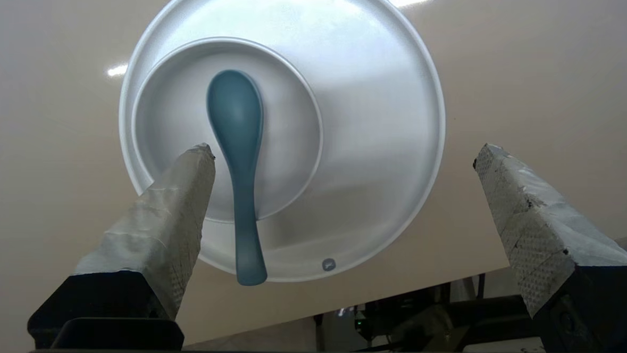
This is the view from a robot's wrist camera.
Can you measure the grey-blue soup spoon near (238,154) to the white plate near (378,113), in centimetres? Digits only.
11.6
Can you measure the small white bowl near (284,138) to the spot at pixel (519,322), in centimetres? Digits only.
43.6
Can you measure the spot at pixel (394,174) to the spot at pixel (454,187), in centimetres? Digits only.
6.0
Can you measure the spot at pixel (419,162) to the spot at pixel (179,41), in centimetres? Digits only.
21.0
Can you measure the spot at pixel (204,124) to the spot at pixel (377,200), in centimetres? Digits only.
15.5
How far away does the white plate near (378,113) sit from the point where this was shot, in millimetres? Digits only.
279
